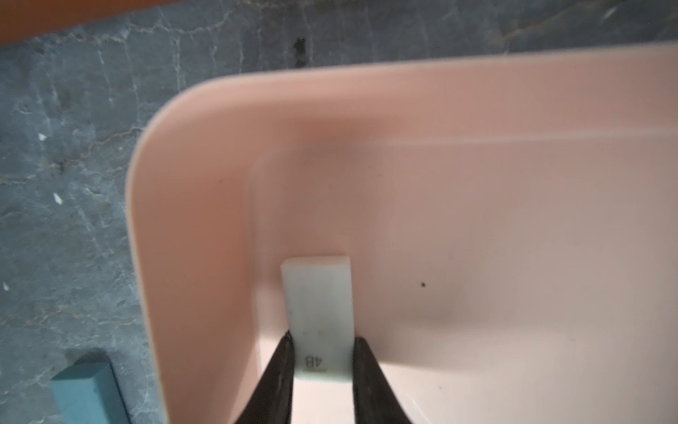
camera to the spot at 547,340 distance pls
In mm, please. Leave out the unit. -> 89
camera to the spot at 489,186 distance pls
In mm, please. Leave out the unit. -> 82
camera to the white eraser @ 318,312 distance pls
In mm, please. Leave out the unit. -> 84
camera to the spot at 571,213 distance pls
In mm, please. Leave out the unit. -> 81
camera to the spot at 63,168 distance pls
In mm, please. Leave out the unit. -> 103
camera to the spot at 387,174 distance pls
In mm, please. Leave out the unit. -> 86
